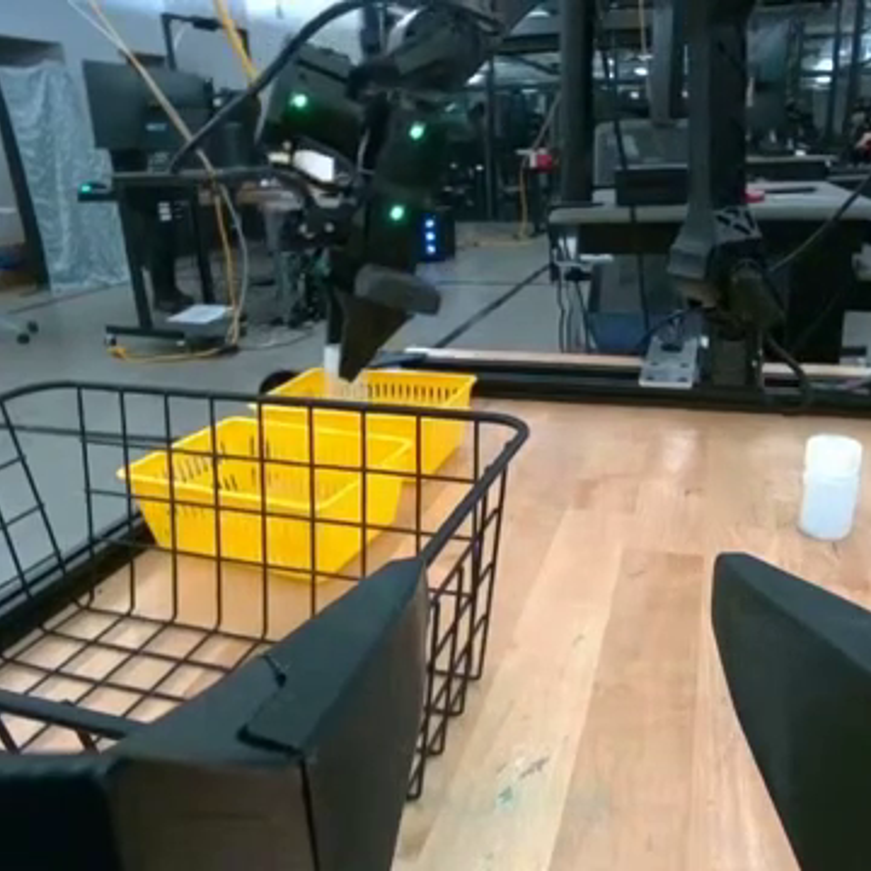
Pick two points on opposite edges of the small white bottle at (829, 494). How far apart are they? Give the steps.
True size: about 6.8 cm
Opposite edges: (825, 540), (836, 437)
Apparent size = sqrt((836 - 825)^2 + (540 - 437)^2) = 104 px
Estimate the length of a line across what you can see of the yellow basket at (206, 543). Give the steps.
True size: about 17.4 cm
Opposite edges: (119, 476), (395, 509)
Apparent size = sqrt((395 - 119)^2 + (509 - 476)^2) = 278 px
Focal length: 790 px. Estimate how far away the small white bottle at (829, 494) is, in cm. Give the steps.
Distance from the camera = focal length * true size / apparent size = 790 * 6.8 / 104 = 51.7 cm
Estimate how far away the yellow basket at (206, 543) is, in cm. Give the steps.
Distance from the camera = focal length * true size / apparent size = 790 * 17.4 / 278 = 49.4 cm
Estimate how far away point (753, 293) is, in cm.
70.0
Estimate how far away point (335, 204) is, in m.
0.56
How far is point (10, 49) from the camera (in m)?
4.75
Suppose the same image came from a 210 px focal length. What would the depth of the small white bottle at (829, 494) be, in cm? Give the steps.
Distance from the camera = focal length * true size / apparent size = 210 * 6.8 / 104 = 13.7 cm
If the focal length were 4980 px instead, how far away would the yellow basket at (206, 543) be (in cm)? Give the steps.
Distance from the camera = focal length * true size / apparent size = 4980 * 17.4 / 278 = 311.7 cm
